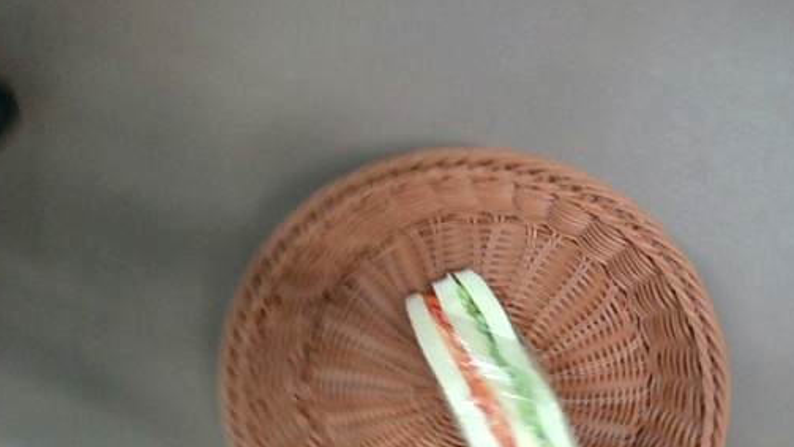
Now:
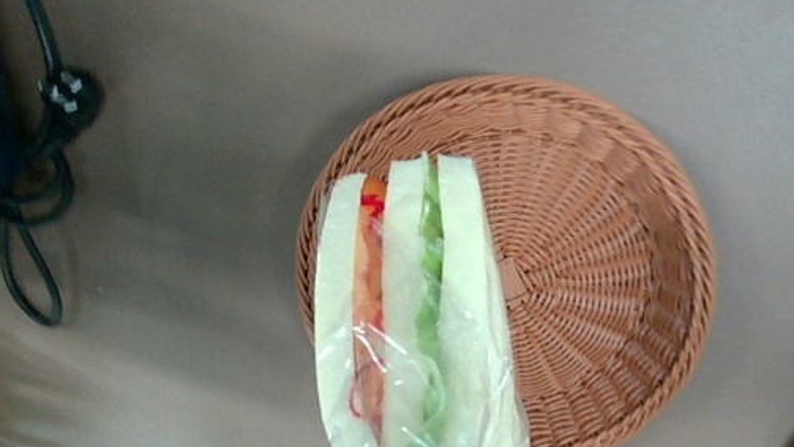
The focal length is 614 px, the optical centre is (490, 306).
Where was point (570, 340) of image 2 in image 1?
out of view
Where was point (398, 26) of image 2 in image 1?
[388, 83]
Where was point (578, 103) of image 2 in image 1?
[591, 194]
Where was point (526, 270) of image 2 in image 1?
hidden
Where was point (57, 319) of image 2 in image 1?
out of view
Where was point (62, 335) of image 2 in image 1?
out of view
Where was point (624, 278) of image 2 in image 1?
[616, 401]
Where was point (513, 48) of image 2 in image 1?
[518, 125]
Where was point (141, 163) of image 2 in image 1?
[50, 199]
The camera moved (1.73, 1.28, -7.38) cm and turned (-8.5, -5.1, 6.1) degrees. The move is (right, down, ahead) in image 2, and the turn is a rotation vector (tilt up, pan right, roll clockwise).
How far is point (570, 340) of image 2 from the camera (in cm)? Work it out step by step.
Match in image 1: out of view, so can't triangulate
Estimated depth ~ 48.1 cm
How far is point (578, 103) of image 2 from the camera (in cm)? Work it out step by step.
Match in image 1: (591, 194)
Lens distortion: small
Without the rotation = (591, 194) rotated by (8.5, 5.1, -6.1) degrees = (635, 80)
Parallax in x = 635 - 578 = 57 px
Pixels from centre = 635 - 490 = 145 px
Depth = (focal length * move right - pixels from centre * move ahead) / parallax = (614 * 1.73 - 145 * (-7.38)) / 57 = (1062.22 - (-1070.1)) / 57 = 2132.32 / 57 = 37.4 cm
